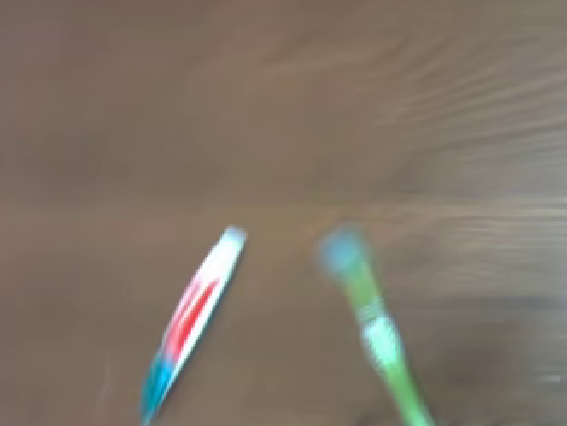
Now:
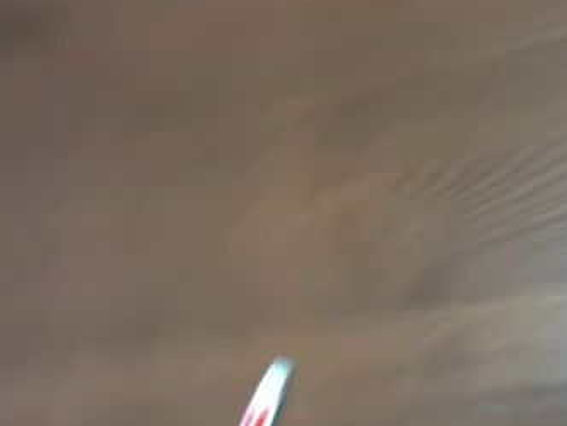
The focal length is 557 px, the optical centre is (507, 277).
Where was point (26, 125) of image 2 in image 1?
out of view
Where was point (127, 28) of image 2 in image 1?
out of view
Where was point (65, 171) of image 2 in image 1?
out of view
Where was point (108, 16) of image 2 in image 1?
out of view
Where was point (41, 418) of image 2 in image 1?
out of view
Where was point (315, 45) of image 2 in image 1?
out of view
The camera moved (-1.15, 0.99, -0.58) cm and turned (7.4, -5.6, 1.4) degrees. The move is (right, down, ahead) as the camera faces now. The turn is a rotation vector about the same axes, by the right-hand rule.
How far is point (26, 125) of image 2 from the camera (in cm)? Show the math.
Same point in image 1: out of view, so can't triangulate
Depth by eye: about 58.1 cm
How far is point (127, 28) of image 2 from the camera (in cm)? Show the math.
Same point in image 1: out of view, so can't triangulate
Depth by eye: about 57.7 cm
